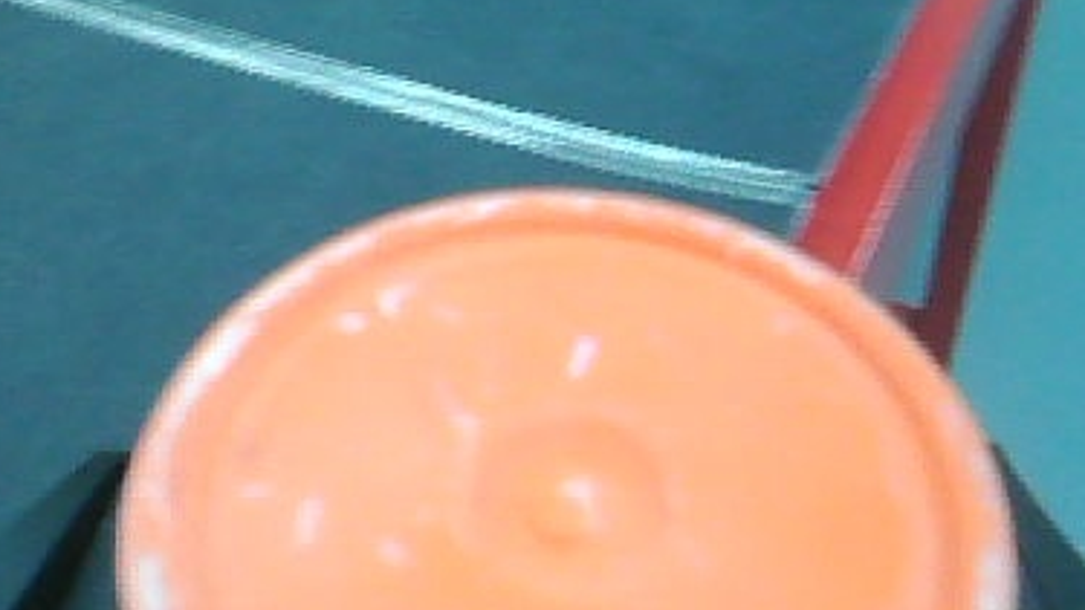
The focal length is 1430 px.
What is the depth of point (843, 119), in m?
0.680
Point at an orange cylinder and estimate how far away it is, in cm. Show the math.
Pixel: (562, 516)
Edge pixels: (120, 540), (1011, 540)
Span in pixels = 1011 − 120 = 891 px
True span ≈ 5.4 cm
Distance = focal length × true span / span in pixels = 1430 × 5.4 / 891 = 8.7 cm
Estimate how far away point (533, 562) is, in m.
0.087
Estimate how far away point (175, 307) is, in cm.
58.9
